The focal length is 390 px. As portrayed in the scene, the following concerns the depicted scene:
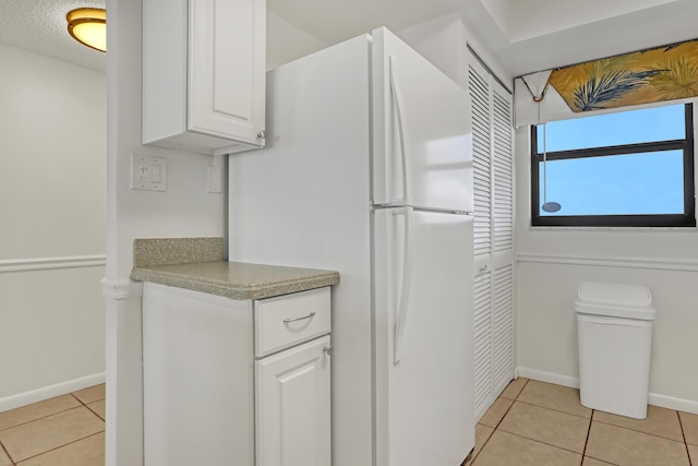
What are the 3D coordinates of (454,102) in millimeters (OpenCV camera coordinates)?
(463, -576, 1729)

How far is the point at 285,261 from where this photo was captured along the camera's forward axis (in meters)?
1.55

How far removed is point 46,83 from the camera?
8.70 feet

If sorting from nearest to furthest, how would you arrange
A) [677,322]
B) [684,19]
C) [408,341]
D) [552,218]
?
[408,341] < [684,19] < [677,322] < [552,218]

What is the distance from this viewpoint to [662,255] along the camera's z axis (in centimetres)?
248

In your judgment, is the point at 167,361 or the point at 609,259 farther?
the point at 609,259

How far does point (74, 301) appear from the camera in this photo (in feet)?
9.15

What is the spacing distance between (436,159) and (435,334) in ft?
2.31

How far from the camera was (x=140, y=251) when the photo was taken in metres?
1.53

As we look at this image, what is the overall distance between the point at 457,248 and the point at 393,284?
56 cm

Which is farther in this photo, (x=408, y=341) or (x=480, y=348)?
(x=480, y=348)

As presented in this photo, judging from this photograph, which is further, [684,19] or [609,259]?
[609,259]

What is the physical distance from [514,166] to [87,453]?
316 cm

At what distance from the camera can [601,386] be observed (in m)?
2.43

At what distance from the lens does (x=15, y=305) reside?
252 centimetres

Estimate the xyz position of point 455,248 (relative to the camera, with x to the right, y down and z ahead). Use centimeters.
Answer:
(47, 7, 172)

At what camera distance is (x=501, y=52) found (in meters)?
2.46

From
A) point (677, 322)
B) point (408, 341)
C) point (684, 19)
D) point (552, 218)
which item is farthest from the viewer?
point (552, 218)

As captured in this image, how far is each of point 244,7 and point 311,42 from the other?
35.0 inches

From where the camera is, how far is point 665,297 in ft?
8.14

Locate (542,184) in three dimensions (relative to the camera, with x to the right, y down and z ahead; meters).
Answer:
(1.44, -0.36, 2.93)

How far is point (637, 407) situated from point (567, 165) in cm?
162

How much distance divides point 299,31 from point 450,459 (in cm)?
231
